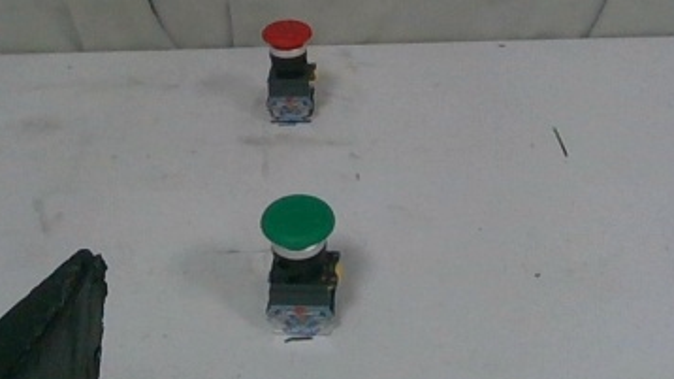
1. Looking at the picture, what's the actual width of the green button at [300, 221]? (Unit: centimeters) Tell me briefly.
3.7 centimetres wide.
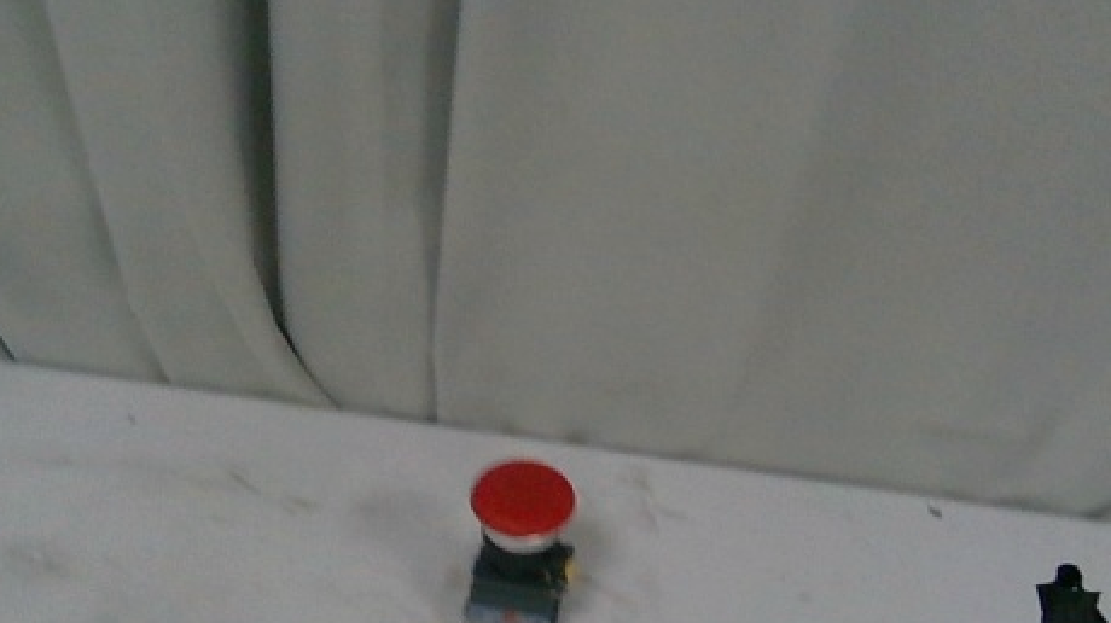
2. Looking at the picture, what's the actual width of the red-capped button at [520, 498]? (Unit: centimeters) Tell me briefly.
3.7 centimetres wide.
